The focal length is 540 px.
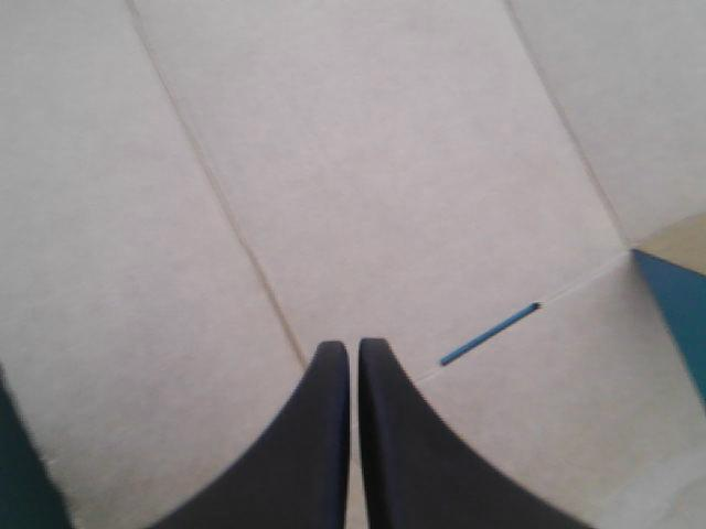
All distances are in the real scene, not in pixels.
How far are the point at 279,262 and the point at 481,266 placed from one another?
0.329ft

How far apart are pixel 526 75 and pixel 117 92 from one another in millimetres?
205

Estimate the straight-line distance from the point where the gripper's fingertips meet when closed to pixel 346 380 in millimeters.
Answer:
23

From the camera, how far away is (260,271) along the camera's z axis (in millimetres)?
249

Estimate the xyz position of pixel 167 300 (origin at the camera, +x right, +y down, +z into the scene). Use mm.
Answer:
(-79, 28, 239)

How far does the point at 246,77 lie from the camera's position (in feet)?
0.850

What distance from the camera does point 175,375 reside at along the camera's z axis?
235 mm

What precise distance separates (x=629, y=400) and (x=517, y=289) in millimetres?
81

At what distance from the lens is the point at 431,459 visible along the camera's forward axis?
0.073 meters

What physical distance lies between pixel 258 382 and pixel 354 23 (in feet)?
0.591

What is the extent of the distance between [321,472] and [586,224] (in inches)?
10.05

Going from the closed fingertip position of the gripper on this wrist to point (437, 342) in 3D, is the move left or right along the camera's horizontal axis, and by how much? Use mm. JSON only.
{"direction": "right", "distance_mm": 41}

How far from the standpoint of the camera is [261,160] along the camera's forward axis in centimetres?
25.6

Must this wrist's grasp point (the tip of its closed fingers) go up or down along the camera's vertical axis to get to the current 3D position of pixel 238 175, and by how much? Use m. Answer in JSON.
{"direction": "up", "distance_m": 0.060}

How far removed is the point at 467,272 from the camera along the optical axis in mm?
270

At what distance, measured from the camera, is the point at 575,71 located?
0.983ft

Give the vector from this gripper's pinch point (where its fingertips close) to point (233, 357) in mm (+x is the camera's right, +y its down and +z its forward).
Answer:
(-52, 22, 121)

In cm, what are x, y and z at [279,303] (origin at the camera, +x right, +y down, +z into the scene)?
(-3.1, 3.0, 24.9)

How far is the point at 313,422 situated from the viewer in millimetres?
83

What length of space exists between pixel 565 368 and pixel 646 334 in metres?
0.051

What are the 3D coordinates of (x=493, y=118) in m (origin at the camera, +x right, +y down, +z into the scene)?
(0.075, -0.062, 0.285)

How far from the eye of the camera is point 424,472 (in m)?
0.069
